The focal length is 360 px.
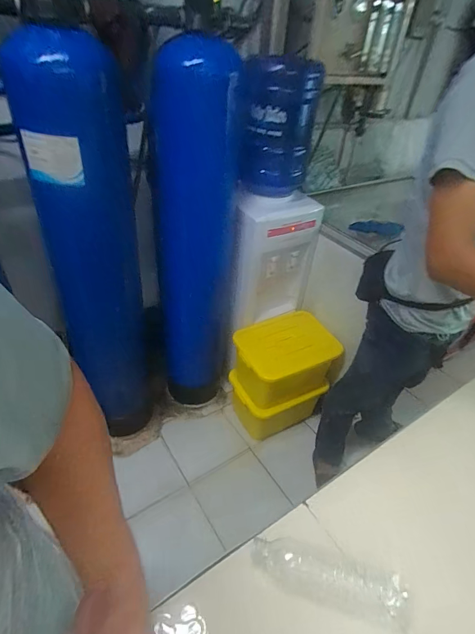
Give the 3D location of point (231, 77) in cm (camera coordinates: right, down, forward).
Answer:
(-1.6, -66.2, 99.0)

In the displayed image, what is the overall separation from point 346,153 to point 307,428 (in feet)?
5.12

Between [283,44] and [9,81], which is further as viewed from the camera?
[283,44]

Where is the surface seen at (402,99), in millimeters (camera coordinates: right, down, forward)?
(972, -1284, 2109)

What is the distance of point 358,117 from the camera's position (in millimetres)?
1860

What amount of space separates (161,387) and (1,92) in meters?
1.27

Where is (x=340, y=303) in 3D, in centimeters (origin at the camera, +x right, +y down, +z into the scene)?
(44.4, -6.0, 154.4)

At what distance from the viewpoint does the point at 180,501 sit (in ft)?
4.87

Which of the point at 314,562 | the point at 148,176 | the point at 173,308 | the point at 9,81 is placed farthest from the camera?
the point at 173,308

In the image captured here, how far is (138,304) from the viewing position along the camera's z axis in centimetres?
169.0

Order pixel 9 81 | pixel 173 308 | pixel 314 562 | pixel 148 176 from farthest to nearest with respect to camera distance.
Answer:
pixel 173 308, pixel 148 176, pixel 9 81, pixel 314 562

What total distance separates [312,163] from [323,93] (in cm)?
30.8

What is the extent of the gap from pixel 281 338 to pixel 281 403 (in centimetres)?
28.8

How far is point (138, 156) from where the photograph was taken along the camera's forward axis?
1.36 meters

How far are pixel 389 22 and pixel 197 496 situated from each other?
2096 millimetres

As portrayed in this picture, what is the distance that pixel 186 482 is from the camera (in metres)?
1.55

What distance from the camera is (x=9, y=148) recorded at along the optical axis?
44.13 inches

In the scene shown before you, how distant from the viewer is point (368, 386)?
119.1 centimetres

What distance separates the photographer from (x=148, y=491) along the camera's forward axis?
149.6 cm

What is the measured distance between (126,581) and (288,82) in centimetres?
120.1

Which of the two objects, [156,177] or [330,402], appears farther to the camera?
[156,177]

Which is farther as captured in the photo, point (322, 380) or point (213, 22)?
point (322, 380)

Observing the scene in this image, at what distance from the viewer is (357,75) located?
4.635 feet
